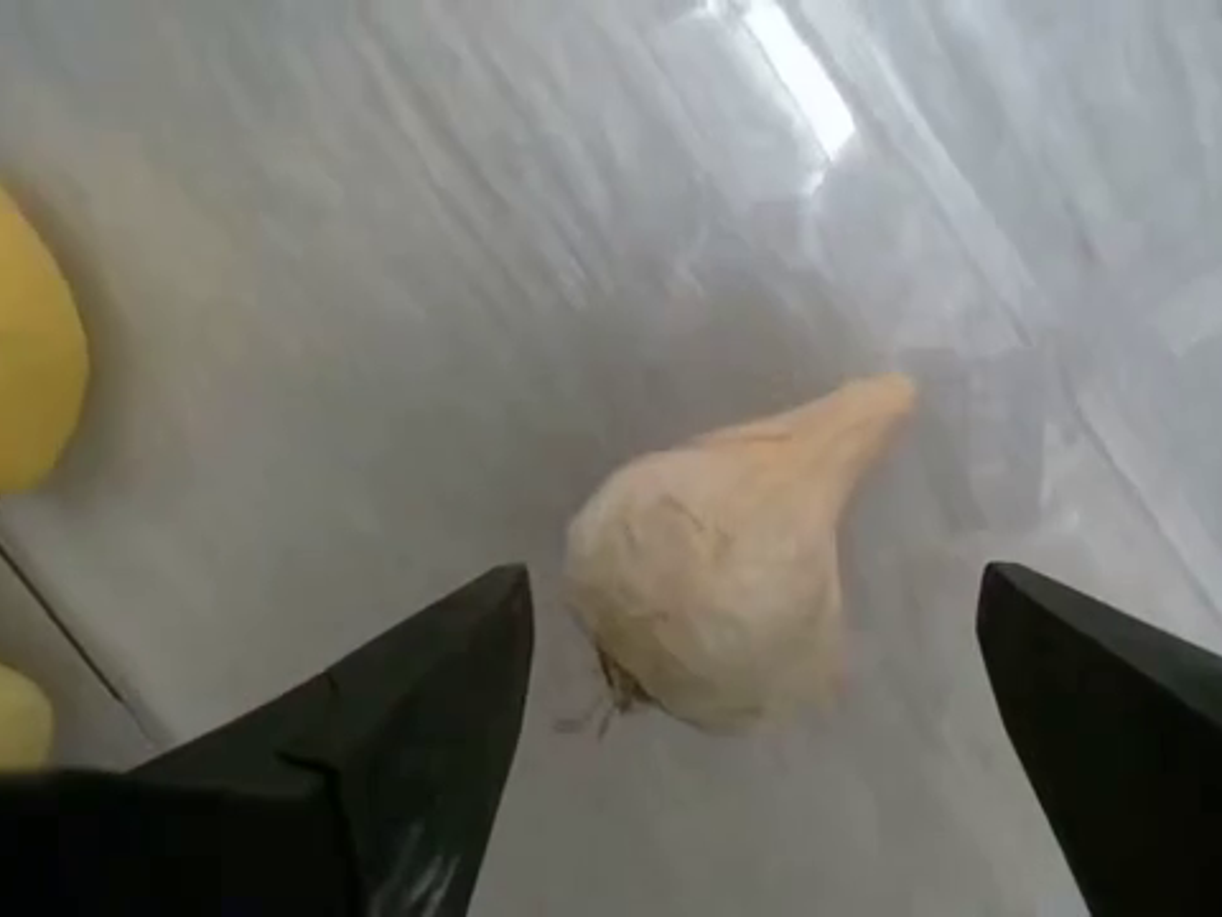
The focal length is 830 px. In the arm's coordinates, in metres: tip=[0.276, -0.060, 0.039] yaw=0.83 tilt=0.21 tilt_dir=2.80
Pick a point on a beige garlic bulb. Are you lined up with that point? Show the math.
Beige garlic bulb: pixel (701, 536)
Spot straight below the gripper: (759, 601)
Gap right in the picture ≈ -0.008 m
Gap up in the picture ≈ 0.009 m
Picture right, in the arm's axes = (cos(yaw), sin(yaw)) = (cos(0.83), sin(0.83)) = (0.675, 0.738)
Picture up, in the arm's axes = (-sin(yaw), cos(yaw)) = (-0.738, 0.675)
Move = gap right × picture right + gap up × picture up = -0.008 × (0.675, 0.738) + 0.009 × (-0.738, 0.675) = (-0.012, 0.000) m
Target = tip + move = (0.276, -0.060) + (-0.012, 0.000) = (0.264, -0.060) m
Distance to move = √((-0.012)² + 0.000²) = 0.012 m
Lined up (within 0.02 m)? 0.012 < 0.02, so yes
